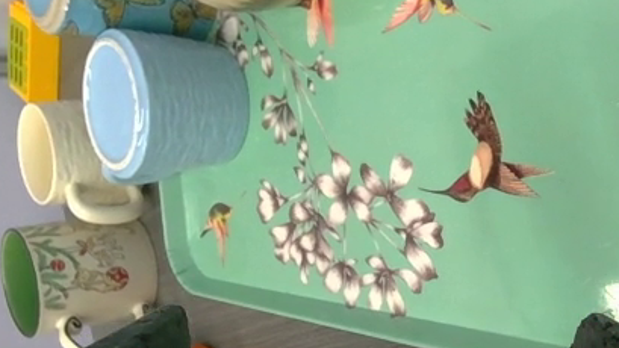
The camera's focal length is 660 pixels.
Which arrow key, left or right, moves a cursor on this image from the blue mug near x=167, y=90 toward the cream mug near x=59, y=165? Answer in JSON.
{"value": "left"}
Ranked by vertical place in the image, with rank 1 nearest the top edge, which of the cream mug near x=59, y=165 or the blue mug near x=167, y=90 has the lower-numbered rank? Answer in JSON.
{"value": "the blue mug"}
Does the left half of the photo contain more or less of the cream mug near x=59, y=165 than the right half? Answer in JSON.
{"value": "more"}
